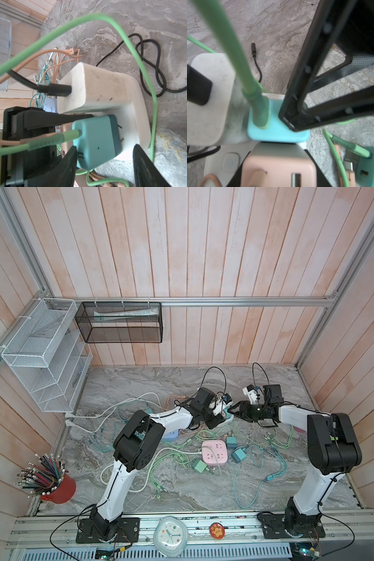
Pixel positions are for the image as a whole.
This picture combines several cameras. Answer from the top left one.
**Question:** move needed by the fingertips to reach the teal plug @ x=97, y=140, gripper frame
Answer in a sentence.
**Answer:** Head 0.4 cm left, 0.4 cm up and 0.7 cm forward.

